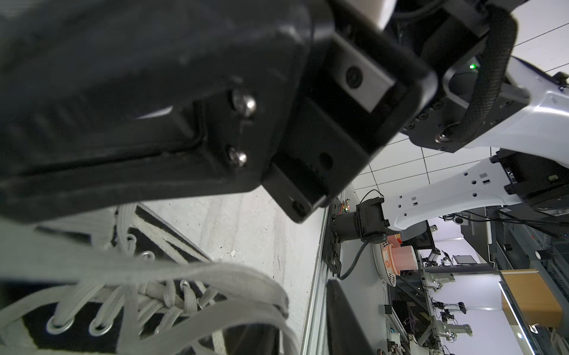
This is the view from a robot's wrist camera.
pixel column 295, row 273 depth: 33.2 centimetres
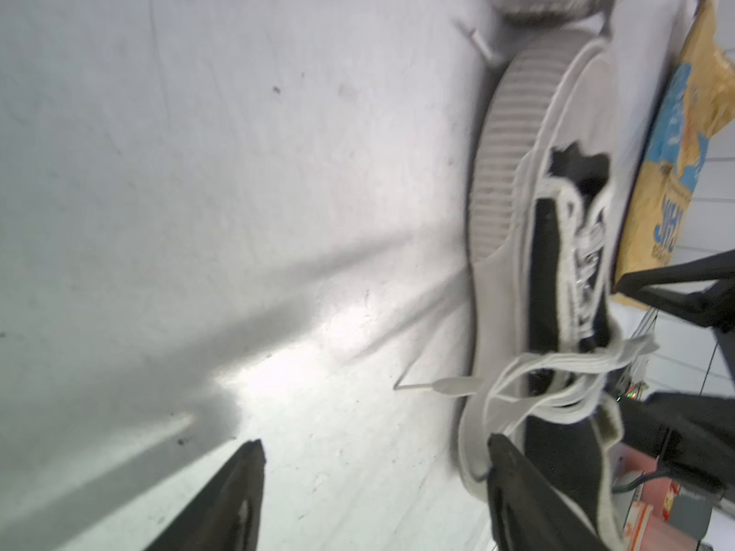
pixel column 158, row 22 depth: 6.6 centimetres
